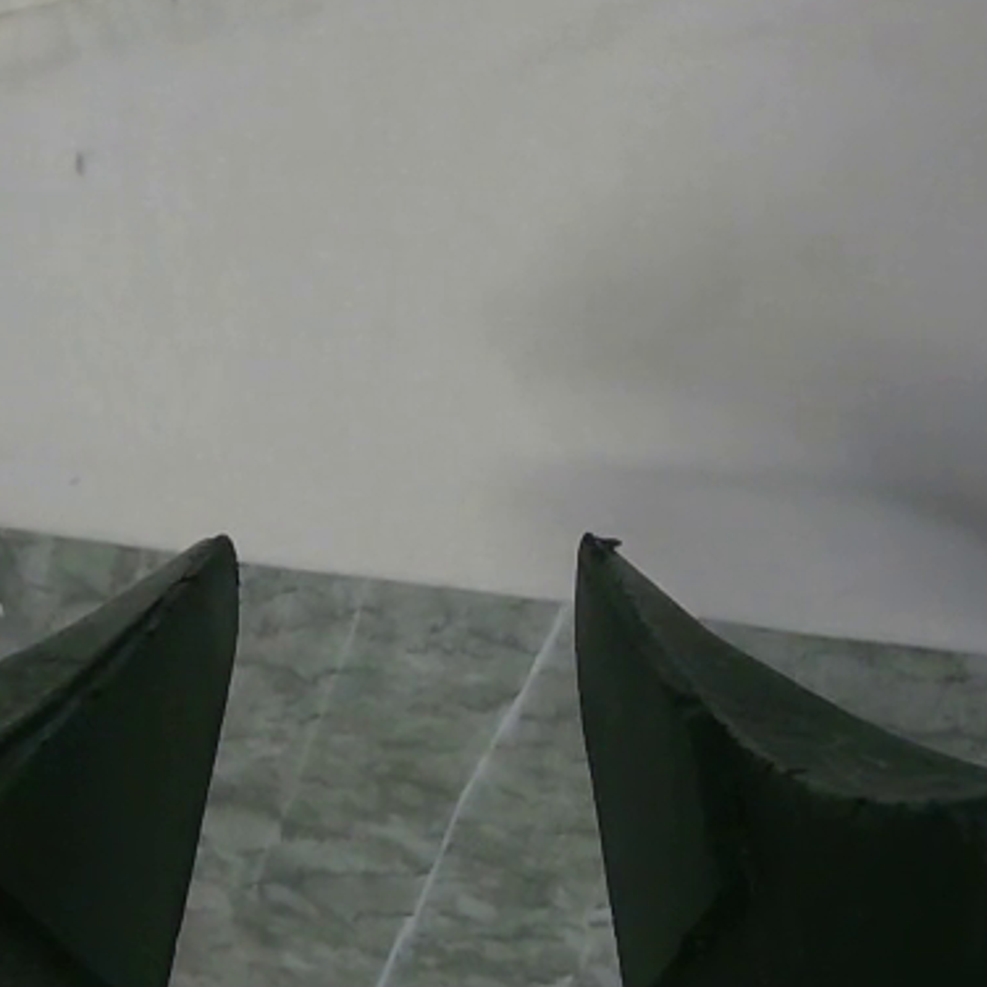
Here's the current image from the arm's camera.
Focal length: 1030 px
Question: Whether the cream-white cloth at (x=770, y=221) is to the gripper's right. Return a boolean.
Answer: true

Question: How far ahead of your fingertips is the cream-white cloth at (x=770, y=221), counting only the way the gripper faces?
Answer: Looks like 5.4 cm.

